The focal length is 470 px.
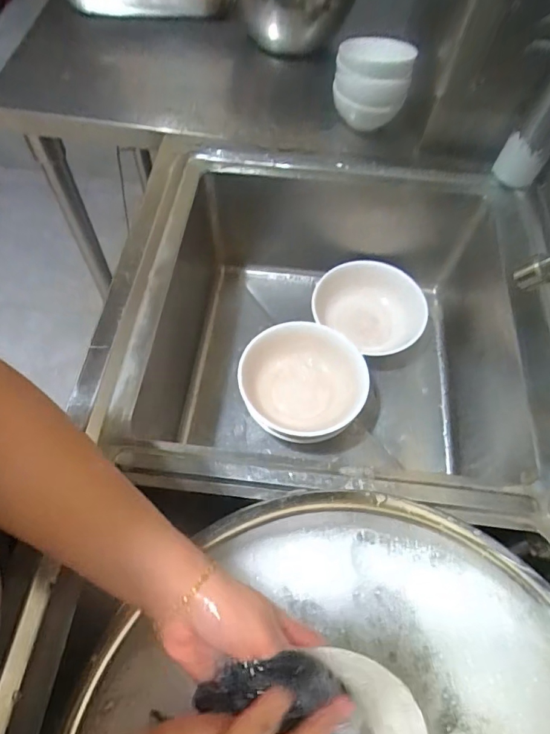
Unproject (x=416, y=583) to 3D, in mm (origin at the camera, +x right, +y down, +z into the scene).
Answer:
(129, 197, 425)

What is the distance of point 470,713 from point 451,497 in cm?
18.0

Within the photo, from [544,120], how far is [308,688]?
706mm

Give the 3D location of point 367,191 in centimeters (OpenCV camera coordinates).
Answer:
(14.4, -27.2, 72.5)

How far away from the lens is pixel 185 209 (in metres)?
0.675

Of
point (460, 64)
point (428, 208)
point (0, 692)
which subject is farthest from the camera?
point (428, 208)

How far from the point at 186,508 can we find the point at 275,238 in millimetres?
530

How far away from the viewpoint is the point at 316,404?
0.723m

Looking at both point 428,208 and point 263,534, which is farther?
point 428,208

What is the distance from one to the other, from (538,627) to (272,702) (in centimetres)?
23.6

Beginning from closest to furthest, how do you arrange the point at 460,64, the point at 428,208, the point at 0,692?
the point at 0,692 < the point at 460,64 < the point at 428,208

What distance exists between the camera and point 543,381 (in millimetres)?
555

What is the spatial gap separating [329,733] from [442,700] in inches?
5.48

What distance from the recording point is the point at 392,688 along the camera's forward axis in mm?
355

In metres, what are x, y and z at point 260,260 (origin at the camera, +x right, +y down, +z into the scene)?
(-0.027, -0.200, 0.879)

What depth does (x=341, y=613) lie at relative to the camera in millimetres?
418

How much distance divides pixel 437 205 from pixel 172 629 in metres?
0.679

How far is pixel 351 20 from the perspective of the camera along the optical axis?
2.547 feet

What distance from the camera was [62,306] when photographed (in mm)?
1641

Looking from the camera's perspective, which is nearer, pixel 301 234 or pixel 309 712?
pixel 309 712

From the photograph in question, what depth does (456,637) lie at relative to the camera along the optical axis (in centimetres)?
39.7

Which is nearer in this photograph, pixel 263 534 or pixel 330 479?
pixel 263 534

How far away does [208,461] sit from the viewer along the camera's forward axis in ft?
1.606
